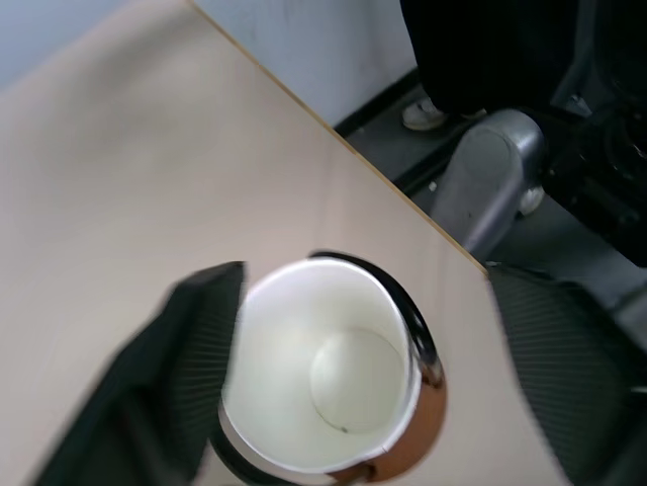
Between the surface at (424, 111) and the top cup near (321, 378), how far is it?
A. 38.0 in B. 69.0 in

A

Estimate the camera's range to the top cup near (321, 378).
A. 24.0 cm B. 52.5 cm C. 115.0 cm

A

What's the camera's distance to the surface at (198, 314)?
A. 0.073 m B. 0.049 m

A

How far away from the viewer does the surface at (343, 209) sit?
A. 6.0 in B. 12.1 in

B

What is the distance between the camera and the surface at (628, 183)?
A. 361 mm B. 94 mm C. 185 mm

A

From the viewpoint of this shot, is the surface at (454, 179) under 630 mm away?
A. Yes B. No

A

